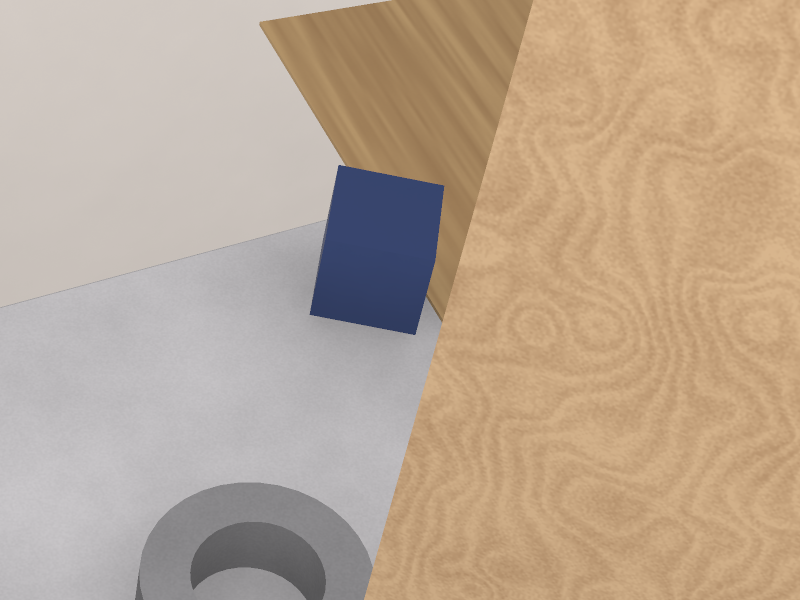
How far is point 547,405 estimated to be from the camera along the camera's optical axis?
0.972 ft

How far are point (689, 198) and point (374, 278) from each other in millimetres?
276

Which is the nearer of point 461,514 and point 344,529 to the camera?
point 461,514

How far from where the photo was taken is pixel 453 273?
567 mm

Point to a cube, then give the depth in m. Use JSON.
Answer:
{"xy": [378, 250], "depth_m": 0.526}

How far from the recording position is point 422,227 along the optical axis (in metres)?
0.534

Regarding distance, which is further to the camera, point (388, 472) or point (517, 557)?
point (388, 472)

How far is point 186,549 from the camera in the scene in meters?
0.464

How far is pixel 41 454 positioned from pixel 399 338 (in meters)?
0.107

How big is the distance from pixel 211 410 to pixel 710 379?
0.256 meters

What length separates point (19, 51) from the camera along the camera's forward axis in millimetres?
914

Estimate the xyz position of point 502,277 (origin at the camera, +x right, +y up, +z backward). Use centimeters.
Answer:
(1.5, 0.3, -28.2)

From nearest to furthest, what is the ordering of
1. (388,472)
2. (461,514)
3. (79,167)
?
(461,514) → (388,472) → (79,167)

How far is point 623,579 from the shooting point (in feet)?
1.039

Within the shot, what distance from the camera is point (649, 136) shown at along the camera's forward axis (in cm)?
25.7

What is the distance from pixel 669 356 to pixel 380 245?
251 millimetres

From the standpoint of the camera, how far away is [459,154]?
1.976 ft

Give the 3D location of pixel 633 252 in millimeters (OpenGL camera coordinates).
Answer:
(32, 7, -271)
